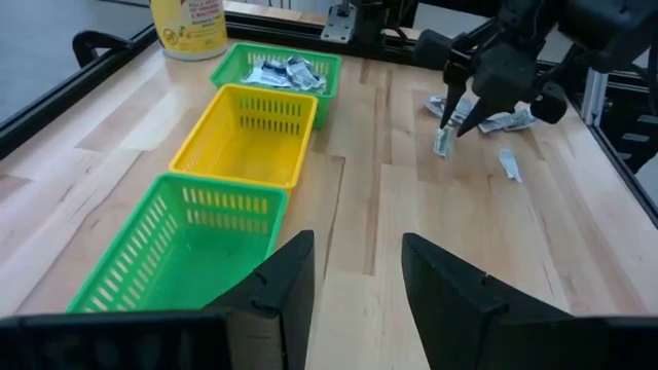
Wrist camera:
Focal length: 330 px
viewer distance to point (460, 19) = 0.829 m
viewer distance to the green-striped sachet at (443, 141) = 0.439 m
viewer distance to point (573, 213) = 0.379 m
viewer distance to point (322, 119) = 0.430 m
viewer distance to point (292, 245) = 0.093 m
viewer distance to point (295, 64) = 0.443 m
point (279, 197) distance from lens = 0.283 m
